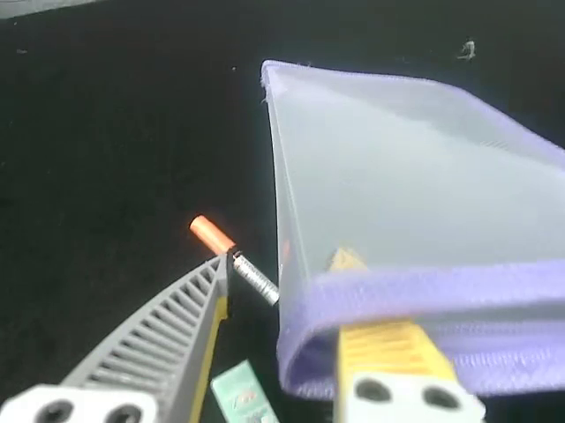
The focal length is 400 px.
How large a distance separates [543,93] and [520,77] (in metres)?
0.023

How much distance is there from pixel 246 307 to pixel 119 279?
6.6cm

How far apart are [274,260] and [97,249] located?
3.69 inches

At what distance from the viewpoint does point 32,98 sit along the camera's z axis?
0.273 m

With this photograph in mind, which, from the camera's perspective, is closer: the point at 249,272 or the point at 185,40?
the point at 249,272

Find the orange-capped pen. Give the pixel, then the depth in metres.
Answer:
(212,236), 0.211 metres

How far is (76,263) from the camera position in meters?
0.207

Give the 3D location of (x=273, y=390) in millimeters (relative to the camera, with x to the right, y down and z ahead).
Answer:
(0, 82, 178)

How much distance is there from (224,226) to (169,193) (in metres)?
0.041

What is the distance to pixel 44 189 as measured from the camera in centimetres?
23.2

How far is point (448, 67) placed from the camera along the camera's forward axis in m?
0.326

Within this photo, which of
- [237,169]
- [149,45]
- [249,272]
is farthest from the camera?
[149,45]

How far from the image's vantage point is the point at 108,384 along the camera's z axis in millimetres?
77

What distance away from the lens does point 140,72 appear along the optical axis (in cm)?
29.6

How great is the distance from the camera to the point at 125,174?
242mm

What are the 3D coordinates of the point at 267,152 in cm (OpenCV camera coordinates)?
(-0.3, -3.4, 25.7)

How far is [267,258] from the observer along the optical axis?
21.5cm

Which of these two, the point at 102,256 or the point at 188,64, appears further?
the point at 188,64

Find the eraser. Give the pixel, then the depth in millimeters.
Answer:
[239, 397], 175 millimeters
